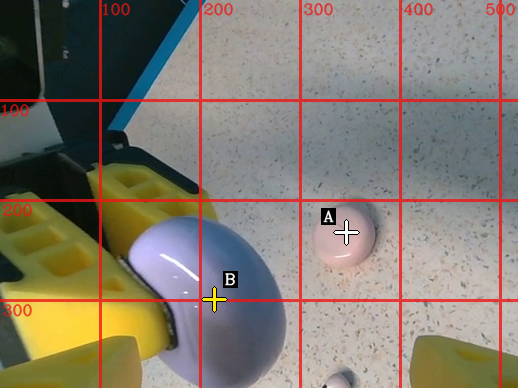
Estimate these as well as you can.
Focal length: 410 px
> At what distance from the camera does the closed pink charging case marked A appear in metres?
0.305 m
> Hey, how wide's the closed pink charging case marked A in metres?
0.048 m
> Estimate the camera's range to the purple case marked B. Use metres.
0.094 m
